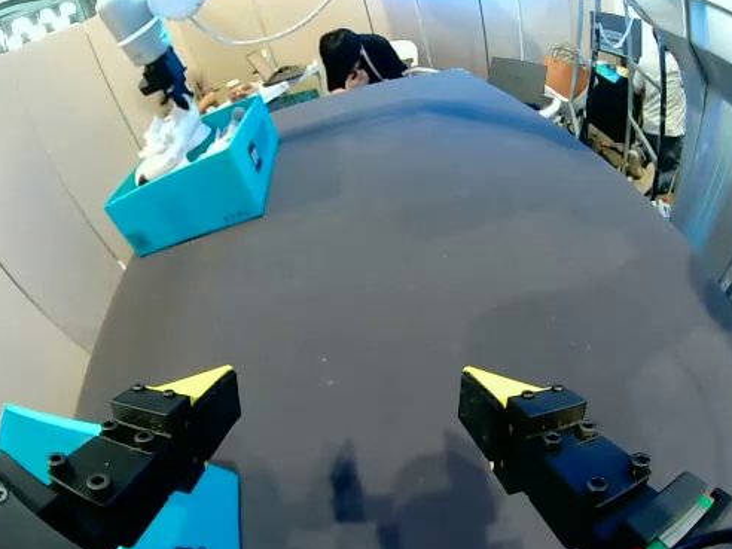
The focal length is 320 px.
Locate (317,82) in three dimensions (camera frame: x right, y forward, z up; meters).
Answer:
(-0.344, 1.981, 1.402)

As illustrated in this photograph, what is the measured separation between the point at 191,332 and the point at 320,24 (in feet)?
7.730

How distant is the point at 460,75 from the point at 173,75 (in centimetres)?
87.6

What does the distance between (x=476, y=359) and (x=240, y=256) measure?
365 millimetres

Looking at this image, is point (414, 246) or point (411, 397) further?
point (414, 246)

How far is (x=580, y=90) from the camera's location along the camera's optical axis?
1.300 metres

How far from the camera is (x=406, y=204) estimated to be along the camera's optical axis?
0.457m

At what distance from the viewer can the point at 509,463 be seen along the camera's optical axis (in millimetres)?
67

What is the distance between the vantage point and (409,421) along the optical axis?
10.12 inches

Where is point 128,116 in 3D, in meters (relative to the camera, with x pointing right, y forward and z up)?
(-1.834, 1.689, 1.194)

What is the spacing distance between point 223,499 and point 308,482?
80mm

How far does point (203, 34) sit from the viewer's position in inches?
67.82

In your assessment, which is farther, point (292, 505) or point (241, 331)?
point (241, 331)

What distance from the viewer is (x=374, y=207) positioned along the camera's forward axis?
18.48 inches

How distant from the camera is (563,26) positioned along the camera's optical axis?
1357 millimetres

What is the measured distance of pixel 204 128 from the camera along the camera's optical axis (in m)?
0.593

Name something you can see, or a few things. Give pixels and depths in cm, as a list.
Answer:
- shoebox (214, 186): 45.8 cm
